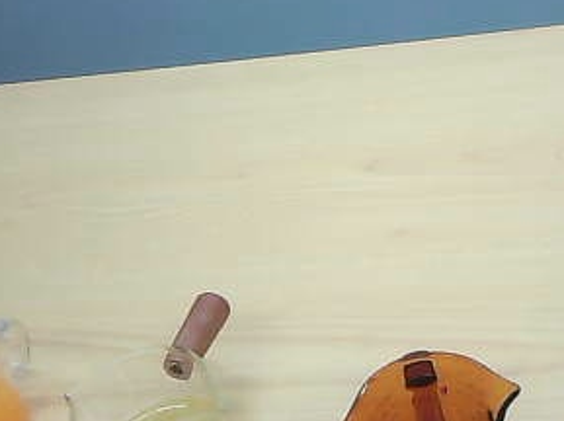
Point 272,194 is 0 inches above the work surface.
